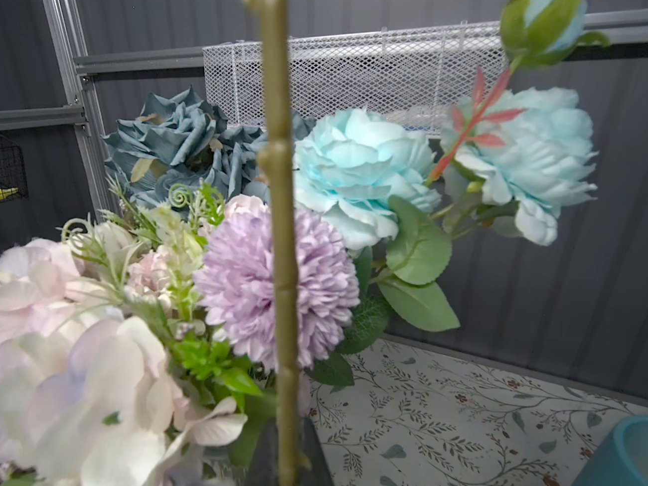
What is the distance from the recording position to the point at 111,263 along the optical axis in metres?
0.136

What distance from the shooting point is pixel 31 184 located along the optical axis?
645 mm

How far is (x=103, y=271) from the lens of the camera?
0.139 meters

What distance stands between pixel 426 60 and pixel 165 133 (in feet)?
1.124

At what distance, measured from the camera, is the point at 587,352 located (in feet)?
1.768

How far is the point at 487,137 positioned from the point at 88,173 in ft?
2.879

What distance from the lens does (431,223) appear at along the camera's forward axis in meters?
0.147

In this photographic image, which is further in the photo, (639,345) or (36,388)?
(639,345)

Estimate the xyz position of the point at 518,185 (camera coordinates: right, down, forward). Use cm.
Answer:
(8.4, -2.3, 15.6)

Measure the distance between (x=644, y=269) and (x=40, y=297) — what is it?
0.644 meters

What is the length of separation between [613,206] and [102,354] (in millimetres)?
582

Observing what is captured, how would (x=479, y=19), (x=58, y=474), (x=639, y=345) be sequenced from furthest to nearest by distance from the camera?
(x=639, y=345) > (x=479, y=19) > (x=58, y=474)

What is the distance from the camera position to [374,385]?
533mm

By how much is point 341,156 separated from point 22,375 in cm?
14.3

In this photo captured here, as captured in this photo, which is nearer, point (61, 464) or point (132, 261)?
point (61, 464)

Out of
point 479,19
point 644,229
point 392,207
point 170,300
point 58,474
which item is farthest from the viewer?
point 644,229

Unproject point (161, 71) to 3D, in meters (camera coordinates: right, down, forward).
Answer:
(-0.316, -0.309, 0.622)

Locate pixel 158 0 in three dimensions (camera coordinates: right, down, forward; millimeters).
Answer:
(-290, -393, 563)

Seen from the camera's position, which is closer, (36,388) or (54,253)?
(36,388)

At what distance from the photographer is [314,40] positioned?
480mm

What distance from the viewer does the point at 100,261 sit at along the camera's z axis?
0.140 meters

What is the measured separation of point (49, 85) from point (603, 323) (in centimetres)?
106.9

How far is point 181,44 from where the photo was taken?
578mm
